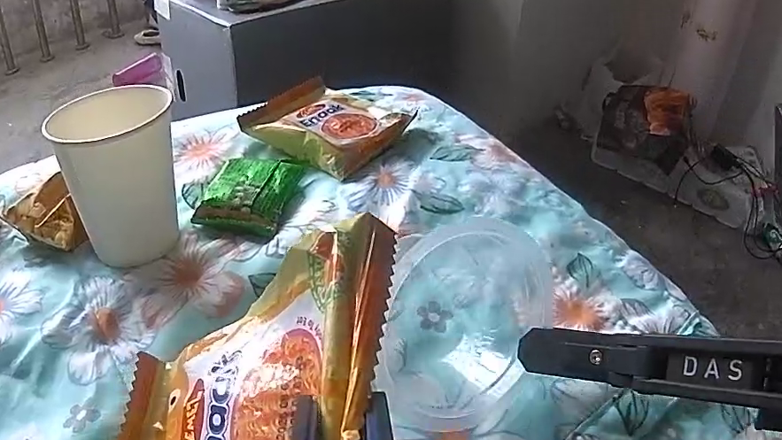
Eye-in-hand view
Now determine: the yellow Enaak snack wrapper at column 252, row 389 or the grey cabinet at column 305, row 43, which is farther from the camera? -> The grey cabinet
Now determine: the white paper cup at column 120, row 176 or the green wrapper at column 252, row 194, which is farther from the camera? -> The green wrapper
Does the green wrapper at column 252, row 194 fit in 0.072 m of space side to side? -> Yes
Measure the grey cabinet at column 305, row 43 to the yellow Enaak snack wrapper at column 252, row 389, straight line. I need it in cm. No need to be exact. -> Roughly 91 cm
